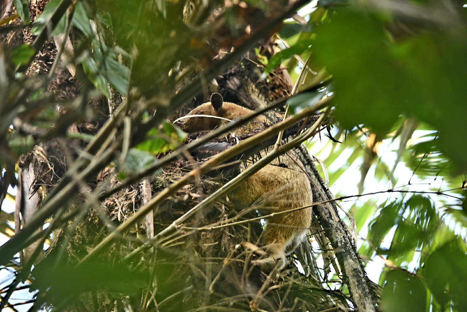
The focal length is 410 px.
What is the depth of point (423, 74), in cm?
44.8
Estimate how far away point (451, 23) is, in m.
0.449
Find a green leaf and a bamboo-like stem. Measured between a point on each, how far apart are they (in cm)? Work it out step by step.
Green leaf: pixel (82, 280), depth ≈ 58.1 cm
Bamboo-like stem: pixel (292, 93), depth ≈ 97.2 cm
Gap across the image ≈ 47.9 cm
Depth gap = 97.2 - 58.1 = 39.1 cm
Straight-line distance = √(gap across the image² + depth gap²) = √(47.9² + 39.1²) = 61.8 cm
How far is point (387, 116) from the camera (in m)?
0.462
